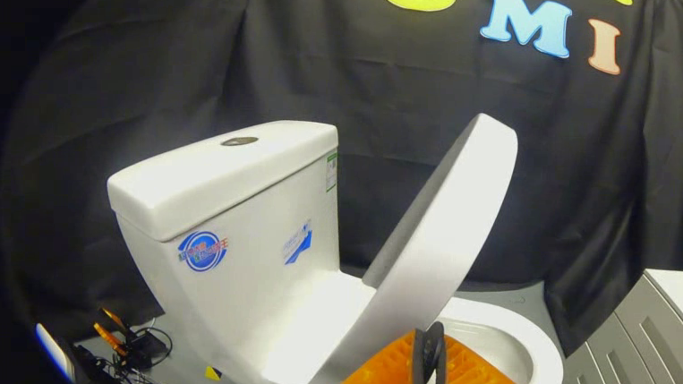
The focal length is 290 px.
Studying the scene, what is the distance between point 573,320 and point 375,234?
960 mm

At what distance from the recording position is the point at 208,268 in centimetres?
22.8

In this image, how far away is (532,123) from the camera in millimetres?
849

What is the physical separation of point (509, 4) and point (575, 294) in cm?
142.2

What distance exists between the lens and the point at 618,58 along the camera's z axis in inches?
25.75

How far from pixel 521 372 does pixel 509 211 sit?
0.796 meters

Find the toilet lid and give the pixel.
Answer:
(439, 237)

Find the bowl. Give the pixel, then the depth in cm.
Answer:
(516, 345), 34.7 cm

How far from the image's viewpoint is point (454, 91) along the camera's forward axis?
893mm

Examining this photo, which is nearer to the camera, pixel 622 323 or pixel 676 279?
pixel 676 279

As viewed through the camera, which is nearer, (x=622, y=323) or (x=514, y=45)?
(x=622, y=323)

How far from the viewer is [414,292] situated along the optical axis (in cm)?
12.4

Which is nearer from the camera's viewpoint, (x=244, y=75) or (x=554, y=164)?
(x=554, y=164)

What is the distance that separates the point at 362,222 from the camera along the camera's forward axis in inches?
44.04

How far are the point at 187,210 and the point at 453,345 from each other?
208 millimetres

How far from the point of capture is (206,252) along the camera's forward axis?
226mm

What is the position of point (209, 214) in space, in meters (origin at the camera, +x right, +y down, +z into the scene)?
(-0.112, 0.018, 0.225)

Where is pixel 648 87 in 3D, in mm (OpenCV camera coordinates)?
(1097, -528, 580)

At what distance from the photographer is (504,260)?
105.2 cm
